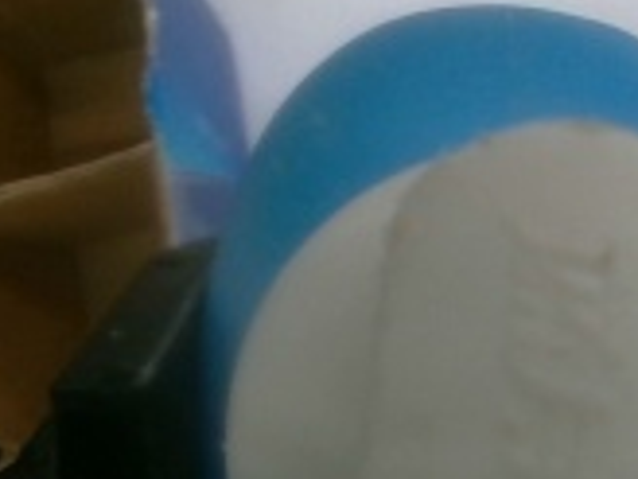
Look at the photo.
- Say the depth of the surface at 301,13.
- approx. 0.426 m
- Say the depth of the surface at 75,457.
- approx. 0.076 m
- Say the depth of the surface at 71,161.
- approx. 0.429 m
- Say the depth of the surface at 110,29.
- approx. 0.404 m
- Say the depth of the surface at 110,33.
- approx. 0.407 m
